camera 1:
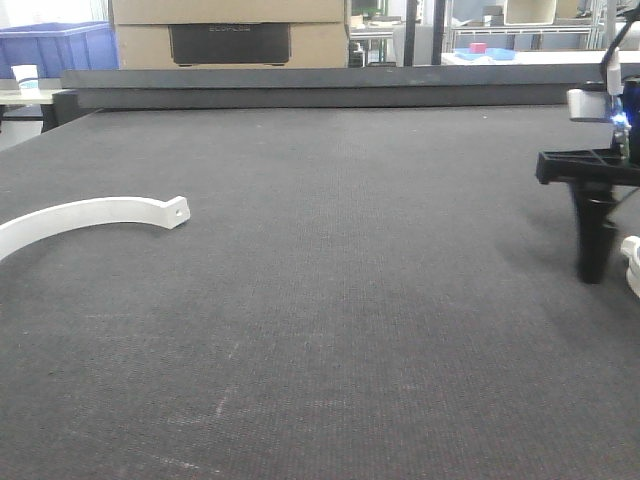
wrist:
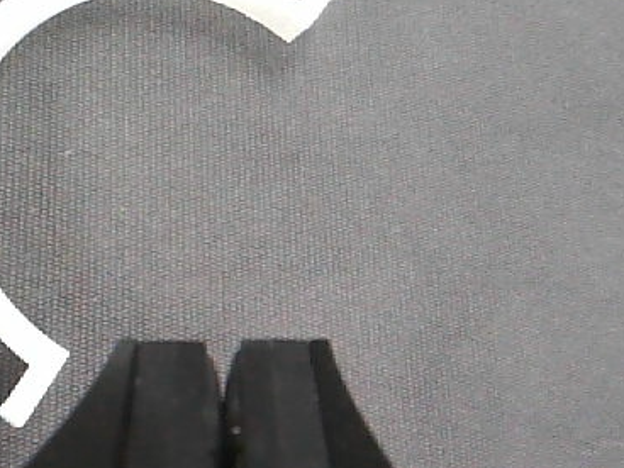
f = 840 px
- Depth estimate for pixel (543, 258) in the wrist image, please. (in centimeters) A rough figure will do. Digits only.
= 36
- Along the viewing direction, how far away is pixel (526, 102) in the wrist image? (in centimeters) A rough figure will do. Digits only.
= 37
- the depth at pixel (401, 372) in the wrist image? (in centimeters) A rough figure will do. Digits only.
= 33
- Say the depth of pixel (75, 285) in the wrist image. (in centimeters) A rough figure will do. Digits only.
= 29
